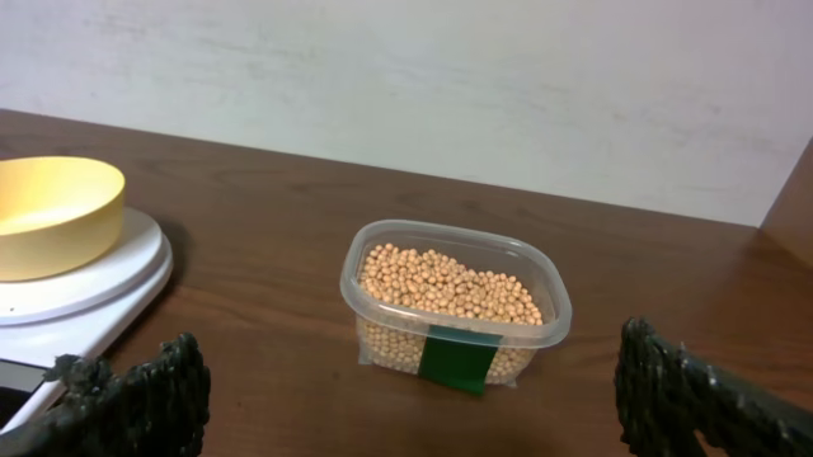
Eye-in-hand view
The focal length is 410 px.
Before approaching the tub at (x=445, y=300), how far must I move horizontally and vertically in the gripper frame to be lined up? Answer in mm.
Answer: 29 mm right, 99 mm down
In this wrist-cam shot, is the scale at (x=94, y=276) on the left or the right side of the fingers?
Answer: left
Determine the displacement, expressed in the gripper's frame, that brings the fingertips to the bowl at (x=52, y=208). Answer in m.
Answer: 0.285 m left, 0.053 m down, 0.233 m forward
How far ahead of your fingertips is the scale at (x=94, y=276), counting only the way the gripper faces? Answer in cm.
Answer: roughly 17.4 cm
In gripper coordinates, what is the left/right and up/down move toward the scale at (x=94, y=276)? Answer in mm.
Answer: 219 mm left, 81 mm down
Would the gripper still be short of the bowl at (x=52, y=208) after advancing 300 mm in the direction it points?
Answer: no
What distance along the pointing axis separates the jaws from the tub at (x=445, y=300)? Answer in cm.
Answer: roughly 17.5 cm
